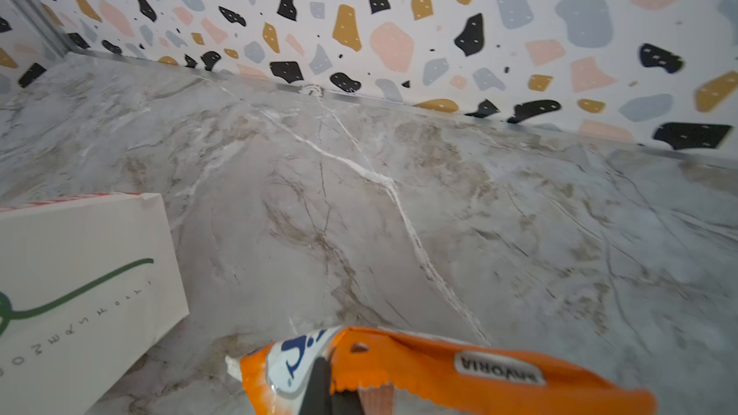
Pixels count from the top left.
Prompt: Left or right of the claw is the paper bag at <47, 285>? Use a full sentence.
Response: For alignment with the paper bag at <47, 285>, the direction of travel is left.

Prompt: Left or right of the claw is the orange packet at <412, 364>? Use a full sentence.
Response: For alignment with the orange packet at <412, 364>, the direction of travel is right.

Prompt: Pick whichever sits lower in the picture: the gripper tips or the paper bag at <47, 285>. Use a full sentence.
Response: In the picture, the gripper tips appear lower than the paper bag at <47, 285>.

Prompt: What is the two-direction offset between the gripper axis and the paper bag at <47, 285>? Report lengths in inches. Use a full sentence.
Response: Aligning the claw with the paper bag at <47, 285> in the gripper's frame takes 6.1 inches left and 0.9 inches down.

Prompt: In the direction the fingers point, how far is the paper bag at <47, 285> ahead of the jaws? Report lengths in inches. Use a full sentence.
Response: The remaining forward travel before the fingers are even with the paper bag at <47, 285> is 2.6 inches.

